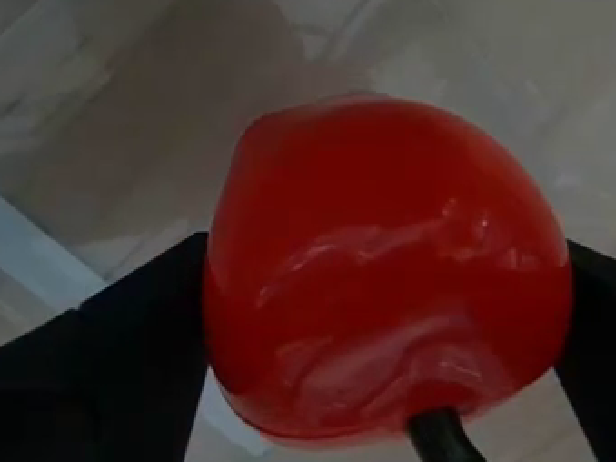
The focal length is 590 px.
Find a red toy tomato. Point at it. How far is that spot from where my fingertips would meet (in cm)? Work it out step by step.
Where the fingertips would meet: at (376, 267), depth ~ 11.0 cm
Red toy tomato: at (387, 273), depth ~ 7.6 cm
Ahead = object depth - fingertip depth = 7.6 - 11.0 = -3.4 cm
Right of the fingertips ~ -0.2 cm
Down from the fingertips ~ -0.5 cm
Straight-line distance = sqrt(ahead**2 + right**2 + down**2) = sqrt((-3.4)**2 + (-0.2)**2 + (-0.5)**2) = 3.4 cm
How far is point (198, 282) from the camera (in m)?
0.089
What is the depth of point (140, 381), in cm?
7.1
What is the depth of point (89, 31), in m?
0.119
